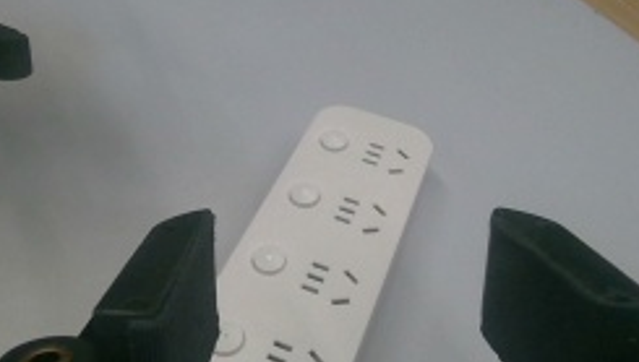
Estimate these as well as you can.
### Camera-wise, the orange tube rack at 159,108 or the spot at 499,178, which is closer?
not in this picture

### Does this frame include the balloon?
no

